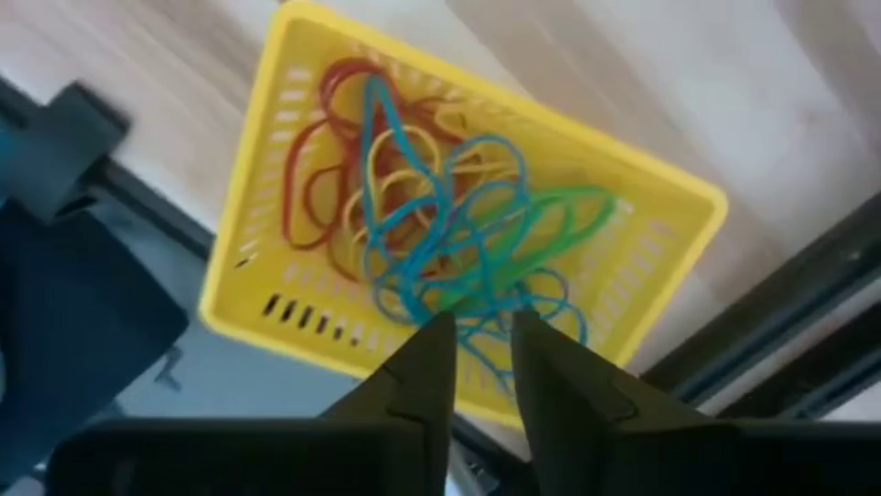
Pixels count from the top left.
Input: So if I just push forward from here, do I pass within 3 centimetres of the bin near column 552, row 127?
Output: No
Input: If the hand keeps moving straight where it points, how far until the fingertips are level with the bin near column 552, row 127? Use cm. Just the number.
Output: 4.5
